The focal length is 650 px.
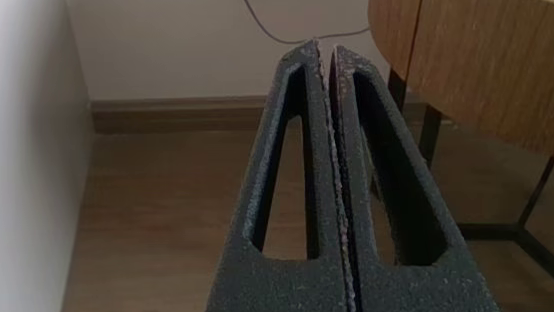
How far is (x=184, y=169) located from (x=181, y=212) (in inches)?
3.54

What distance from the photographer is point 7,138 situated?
72.4 cm

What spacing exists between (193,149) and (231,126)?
0.085 m

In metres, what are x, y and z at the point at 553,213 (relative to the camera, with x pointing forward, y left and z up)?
(1.118, -0.471, -0.096)

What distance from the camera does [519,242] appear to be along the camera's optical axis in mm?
1023

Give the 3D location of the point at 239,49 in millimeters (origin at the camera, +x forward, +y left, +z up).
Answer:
(1105, 66, 185)

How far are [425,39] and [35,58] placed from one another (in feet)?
1.665

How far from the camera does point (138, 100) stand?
3.859 feet

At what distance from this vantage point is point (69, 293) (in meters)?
1.007

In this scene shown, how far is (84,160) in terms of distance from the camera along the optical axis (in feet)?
3.662

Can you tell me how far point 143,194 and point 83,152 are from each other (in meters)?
0.126

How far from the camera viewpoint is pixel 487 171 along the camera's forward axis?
3.890 feet

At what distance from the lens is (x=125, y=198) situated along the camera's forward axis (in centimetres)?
111.5

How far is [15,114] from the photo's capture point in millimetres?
754

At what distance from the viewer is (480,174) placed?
1.183 m

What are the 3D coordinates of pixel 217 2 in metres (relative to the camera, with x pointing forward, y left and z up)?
(1.019, 0.097, 0.247)
